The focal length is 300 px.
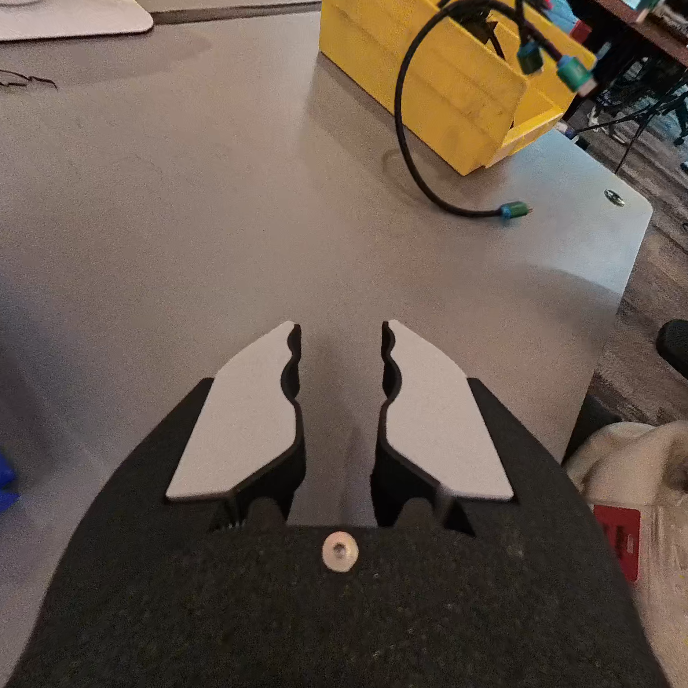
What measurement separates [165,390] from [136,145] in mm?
215

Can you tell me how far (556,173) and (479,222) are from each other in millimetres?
219

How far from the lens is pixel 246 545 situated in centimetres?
4.9

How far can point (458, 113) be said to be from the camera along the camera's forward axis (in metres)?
0.321

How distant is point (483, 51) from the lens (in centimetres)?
27.5

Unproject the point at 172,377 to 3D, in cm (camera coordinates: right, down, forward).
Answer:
(-10.5, 2.0, 17.9)

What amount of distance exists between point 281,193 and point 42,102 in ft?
0.643

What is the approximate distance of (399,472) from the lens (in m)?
0.069

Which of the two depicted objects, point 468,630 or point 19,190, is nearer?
point 468,630

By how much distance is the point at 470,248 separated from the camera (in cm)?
30.9

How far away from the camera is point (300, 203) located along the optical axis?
269mm

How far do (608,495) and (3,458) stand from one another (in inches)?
16.80

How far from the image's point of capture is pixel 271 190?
0.267 metres

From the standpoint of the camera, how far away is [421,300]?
260 millimetres

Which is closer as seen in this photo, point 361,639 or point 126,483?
point 361,639

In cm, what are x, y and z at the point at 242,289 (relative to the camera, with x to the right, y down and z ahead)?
(-7.5, -4.0, 21.7)

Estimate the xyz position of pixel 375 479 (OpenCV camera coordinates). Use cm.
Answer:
(2.0, 8.6, 18.5)

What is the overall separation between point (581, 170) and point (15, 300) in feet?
2.219

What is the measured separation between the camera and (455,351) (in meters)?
0.246

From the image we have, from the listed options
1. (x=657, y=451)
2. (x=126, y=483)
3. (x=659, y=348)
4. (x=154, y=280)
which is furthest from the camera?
(x=659, y=348)

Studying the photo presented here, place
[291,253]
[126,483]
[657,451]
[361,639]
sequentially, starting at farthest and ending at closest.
[657,451]
[291,253]
[126,483]
[361,639]

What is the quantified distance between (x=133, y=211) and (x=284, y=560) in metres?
0.262

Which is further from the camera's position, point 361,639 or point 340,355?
point 340,355
